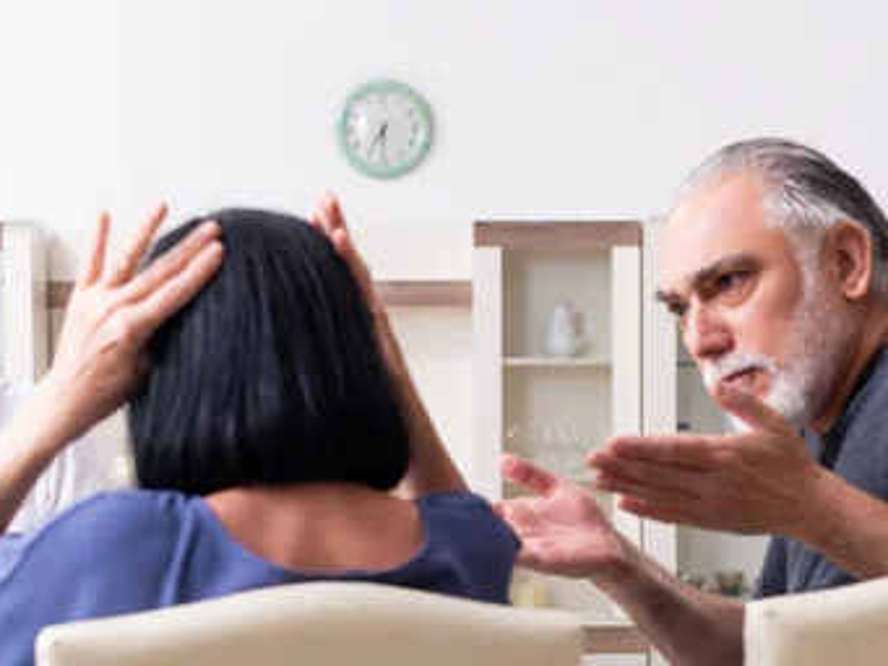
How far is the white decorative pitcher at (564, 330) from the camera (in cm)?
628.9
